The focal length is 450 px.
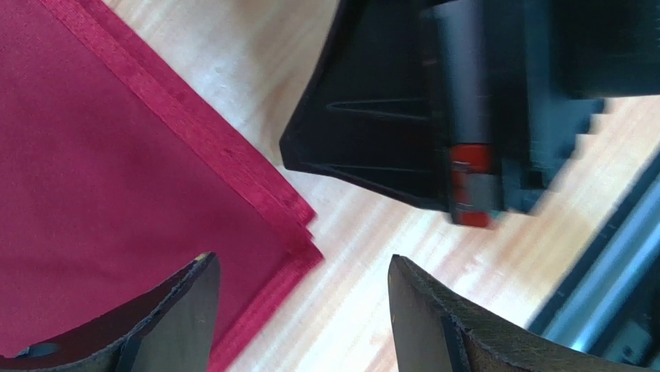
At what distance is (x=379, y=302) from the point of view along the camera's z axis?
0.700 ft

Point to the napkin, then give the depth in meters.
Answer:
(10, 142), 0.149 meters

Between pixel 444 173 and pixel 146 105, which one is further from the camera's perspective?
pixel 146 105

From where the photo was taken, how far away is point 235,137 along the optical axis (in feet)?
0.582

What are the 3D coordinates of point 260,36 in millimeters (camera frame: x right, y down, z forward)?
(-27, -57, 176)

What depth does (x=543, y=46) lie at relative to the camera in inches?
3.41

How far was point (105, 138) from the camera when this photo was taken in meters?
0.160

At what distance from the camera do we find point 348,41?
13.3 centimetres

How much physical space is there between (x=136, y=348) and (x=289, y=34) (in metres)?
0.138

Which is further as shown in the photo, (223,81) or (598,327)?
(598,327)

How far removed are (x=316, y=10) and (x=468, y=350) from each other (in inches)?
5.76

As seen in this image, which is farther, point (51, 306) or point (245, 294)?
point (245, 294)

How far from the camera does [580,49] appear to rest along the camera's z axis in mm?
89

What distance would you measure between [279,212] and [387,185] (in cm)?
6.4

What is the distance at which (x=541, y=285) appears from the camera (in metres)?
0.252

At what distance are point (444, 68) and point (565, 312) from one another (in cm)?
22.2

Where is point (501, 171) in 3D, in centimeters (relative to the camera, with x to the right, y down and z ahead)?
(3.5, -0.3, 9.5)

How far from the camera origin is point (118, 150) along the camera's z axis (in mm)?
162

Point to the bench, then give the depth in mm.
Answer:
[251,38], 175 mm
